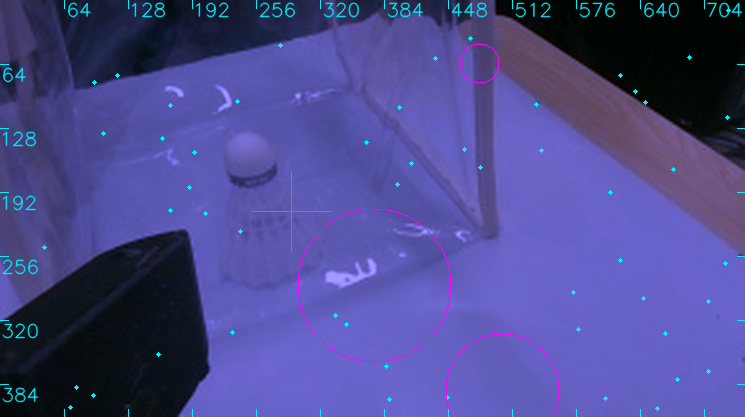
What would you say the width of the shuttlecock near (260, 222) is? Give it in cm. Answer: About 5.3 cm
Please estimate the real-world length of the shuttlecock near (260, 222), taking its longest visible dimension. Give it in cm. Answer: About 7.9 cm
